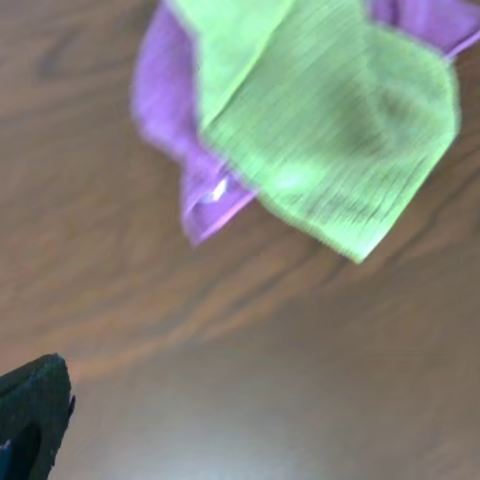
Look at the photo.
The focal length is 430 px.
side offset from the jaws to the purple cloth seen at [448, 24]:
Right by 12.3 cm
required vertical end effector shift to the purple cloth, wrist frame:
Up by 8.3 cm
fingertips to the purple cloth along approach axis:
28.0 cm
